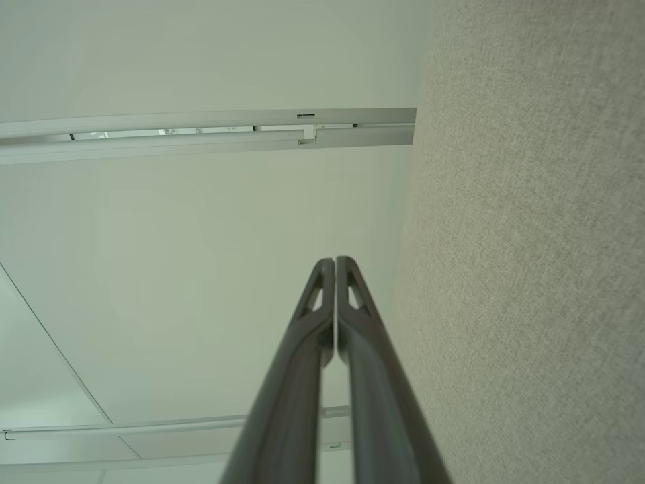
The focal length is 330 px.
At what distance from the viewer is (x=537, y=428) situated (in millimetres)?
181

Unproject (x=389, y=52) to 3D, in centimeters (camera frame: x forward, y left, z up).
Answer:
(60.4, -12.3, 34.9)

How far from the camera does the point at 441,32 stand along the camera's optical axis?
300 millimetres

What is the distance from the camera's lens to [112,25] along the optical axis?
1.795 ft

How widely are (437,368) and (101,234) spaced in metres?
0.727

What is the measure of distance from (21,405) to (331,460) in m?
0.983

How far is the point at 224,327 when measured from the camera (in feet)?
2.896

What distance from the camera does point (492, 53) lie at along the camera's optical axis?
0.697 ft

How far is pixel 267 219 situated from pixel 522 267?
23.92 inches

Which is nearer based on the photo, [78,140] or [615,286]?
[615,286]

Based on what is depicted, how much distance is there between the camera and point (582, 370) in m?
0.151

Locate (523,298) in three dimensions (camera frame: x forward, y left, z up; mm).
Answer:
(189, -116, -33)

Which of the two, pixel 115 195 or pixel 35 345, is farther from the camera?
pixel 35 345

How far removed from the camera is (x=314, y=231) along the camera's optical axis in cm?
77.3

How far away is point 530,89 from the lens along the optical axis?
0.581 feet

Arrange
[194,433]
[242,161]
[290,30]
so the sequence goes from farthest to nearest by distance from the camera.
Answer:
[194,433] → [242,161] → [290,30]

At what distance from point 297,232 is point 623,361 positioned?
26.22 inches

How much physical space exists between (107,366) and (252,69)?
866 mm

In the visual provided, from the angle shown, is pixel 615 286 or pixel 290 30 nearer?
pixel 615 286

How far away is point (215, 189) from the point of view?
0.697 metres

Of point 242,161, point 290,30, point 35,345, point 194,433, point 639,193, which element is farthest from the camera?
point 194,433

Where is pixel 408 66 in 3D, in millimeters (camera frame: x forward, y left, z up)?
(619, -161, 330)

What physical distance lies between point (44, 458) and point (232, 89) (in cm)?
141.6
